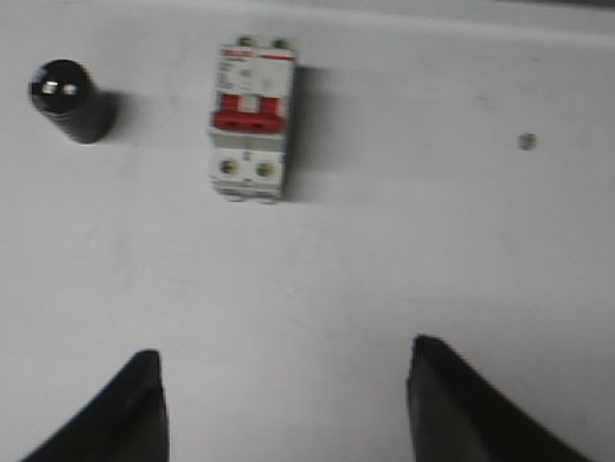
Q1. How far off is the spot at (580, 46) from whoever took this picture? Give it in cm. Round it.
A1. approx. 38 cm

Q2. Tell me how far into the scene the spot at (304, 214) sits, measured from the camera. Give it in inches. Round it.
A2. approx. 14 in

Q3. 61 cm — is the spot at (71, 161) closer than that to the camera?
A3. yes

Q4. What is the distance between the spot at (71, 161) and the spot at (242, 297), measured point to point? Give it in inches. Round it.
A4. approx. 5 in

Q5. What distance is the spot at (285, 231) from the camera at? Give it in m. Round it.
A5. approx. 0.35 m

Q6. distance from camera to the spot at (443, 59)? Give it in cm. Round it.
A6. approx. 37 cm

